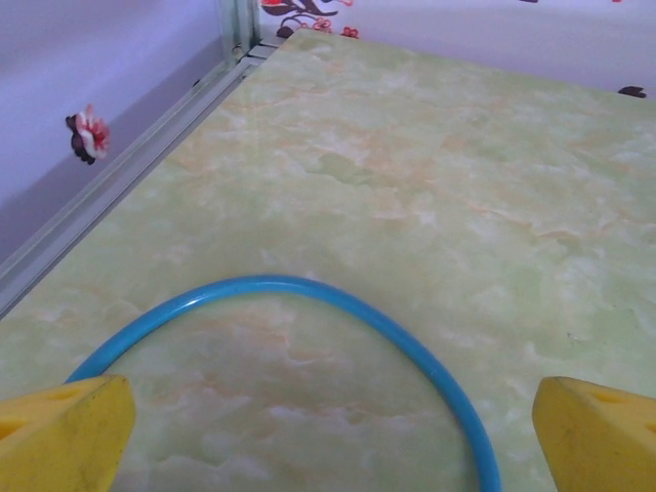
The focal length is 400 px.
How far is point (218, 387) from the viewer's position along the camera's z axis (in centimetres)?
17.8

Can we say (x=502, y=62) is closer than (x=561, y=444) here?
No

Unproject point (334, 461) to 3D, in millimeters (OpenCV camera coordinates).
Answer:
(3, 87, 161)

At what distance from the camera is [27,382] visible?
0.570 feet

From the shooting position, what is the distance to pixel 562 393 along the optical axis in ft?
0.277

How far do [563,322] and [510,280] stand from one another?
1.31 inches

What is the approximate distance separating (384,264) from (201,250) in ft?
0.341

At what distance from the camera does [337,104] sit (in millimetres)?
339

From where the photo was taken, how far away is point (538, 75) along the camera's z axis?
1.320 ft

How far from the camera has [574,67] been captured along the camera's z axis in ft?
1.273

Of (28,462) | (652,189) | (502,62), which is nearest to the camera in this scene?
(28,462)

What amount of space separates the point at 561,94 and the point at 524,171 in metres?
0.138

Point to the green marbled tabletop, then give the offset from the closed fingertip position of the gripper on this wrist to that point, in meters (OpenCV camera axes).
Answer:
[461, 185], offset (0.091, -0.072, 0.183)

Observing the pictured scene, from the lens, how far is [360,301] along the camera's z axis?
205mm

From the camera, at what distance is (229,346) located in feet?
0.626

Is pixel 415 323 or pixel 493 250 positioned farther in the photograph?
pixel 493 250

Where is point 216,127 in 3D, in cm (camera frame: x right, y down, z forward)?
(-8.5, -9.0, 30.7)

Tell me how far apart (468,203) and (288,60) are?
23.1 cm
